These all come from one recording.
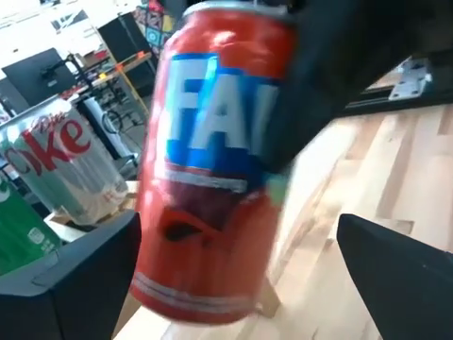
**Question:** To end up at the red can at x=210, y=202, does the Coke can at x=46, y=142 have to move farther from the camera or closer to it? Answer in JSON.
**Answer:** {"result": "closer"}

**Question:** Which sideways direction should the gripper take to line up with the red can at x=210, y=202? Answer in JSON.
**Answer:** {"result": "left"}

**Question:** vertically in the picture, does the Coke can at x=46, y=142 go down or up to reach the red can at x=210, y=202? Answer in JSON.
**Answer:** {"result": "down"}

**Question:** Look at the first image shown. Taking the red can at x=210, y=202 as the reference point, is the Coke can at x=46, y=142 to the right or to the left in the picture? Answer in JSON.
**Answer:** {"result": "left"}

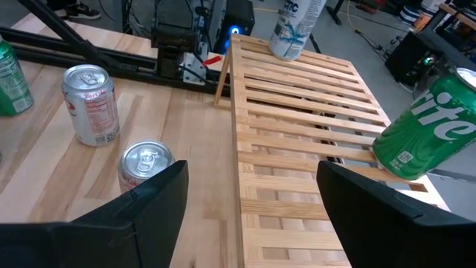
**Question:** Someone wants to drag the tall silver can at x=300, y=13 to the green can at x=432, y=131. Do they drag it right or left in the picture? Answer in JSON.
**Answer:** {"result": "right"}

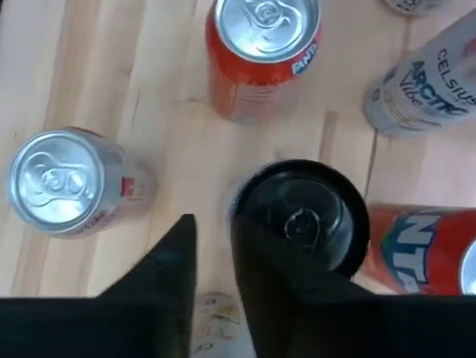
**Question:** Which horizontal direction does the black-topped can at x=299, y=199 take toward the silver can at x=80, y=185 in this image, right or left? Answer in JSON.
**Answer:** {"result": "left"}

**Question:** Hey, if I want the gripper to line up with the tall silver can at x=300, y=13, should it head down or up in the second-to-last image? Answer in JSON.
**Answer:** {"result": "up"}

